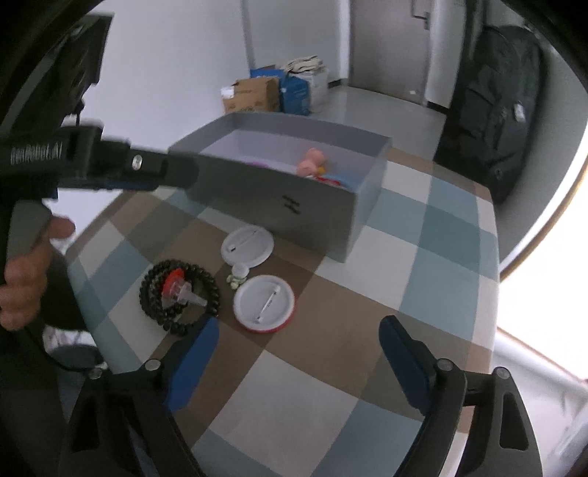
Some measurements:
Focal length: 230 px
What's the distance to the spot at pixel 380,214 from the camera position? 19.2 centimetres.
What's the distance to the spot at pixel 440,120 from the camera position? 147.9 centimetres.
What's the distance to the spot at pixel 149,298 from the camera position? 14.4 centimetres.
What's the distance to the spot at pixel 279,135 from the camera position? 21.8 centimetres.
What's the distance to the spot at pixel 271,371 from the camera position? 12.0 centimetres.
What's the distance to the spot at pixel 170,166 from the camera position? 9.7 centimetres.
